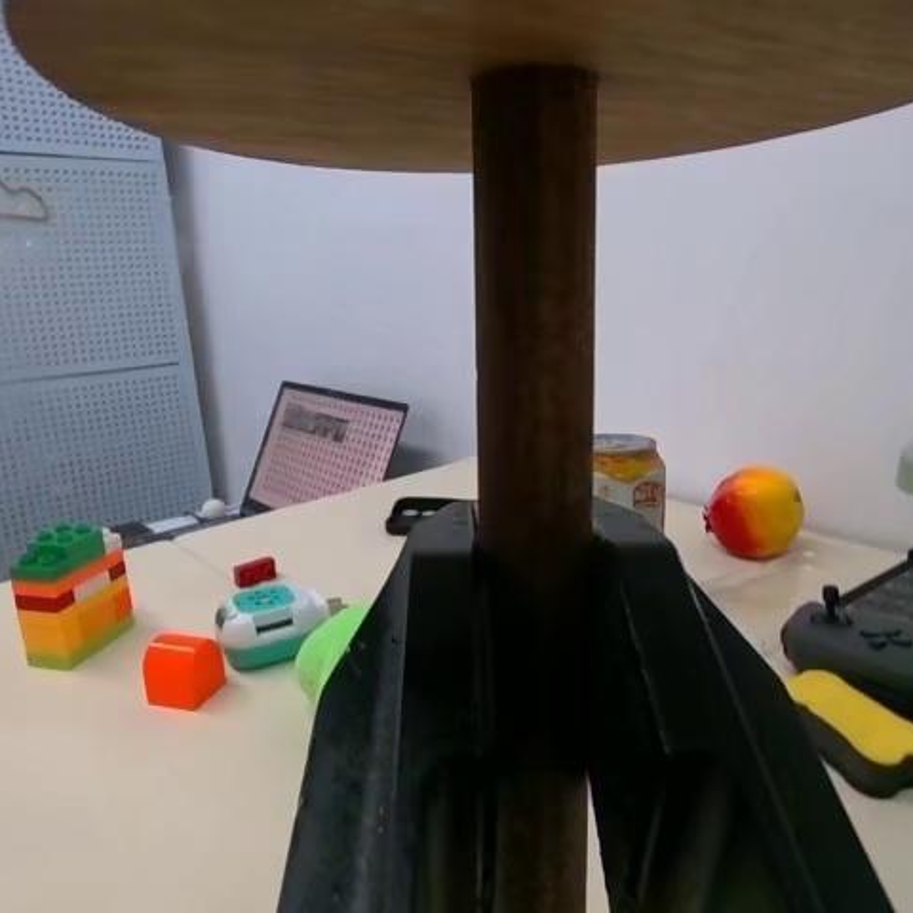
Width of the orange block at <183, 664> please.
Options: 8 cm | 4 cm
4 cm
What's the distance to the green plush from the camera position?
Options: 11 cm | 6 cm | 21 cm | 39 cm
39 cm
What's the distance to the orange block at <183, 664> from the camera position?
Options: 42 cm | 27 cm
42 cm
